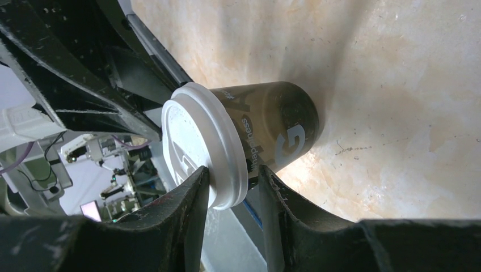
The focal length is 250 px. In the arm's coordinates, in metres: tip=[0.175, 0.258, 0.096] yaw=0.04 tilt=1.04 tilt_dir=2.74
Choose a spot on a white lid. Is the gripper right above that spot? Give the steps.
White lid: at (201, 141)
Where the gripper would land: (283, 152)
Offset right in the image ≈ -0.010 m
Offset up in the image ≈ 0.020 m
Image right, in the arm's axes = (cos(yaw), sin(yaw)) = (cos(0.04), sin(0.04)) = (0.999, 0.040)
Image up, in the arm's axes = (-sin(yaw), cos(yaw)) = (-0.040, 0.999)
Move = offset right × image right + offset up × image up = -0.010 × (0.999, 0.040) + 0.020 × (-0.040, 0.999) = (-0.011, 0.020) m
Goal = tip + move = (0.175, 0.258) + (-0.011, 0.020) = (0.164, 0.278) m
Distance to move = √((-0.011)² + 0.020²) = 0.023 m
Lined up (within 0.02 m)? 0.023 ≥ 0.02, so no
